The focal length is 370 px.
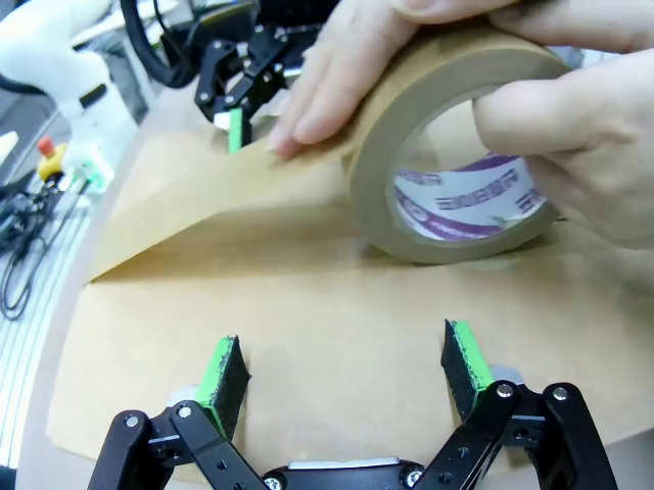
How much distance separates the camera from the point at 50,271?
53.5cm

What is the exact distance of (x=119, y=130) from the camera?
595mm

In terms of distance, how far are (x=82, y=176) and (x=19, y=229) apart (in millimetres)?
177

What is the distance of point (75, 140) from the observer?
0.569 m

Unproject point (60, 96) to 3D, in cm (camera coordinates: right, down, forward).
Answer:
(-42.7, -26.3, 46.9)

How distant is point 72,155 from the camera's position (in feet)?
1.950

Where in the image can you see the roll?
(460, 174)

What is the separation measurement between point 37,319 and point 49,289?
5.7cm

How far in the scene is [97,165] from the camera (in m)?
0.596

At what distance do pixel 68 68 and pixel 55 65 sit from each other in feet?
0.103

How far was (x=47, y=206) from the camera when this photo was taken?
594 mm

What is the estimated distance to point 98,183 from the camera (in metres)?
0.616

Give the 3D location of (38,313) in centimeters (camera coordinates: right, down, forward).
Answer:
(-46.4, 9.5, 48.6)

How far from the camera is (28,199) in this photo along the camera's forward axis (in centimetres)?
60.8
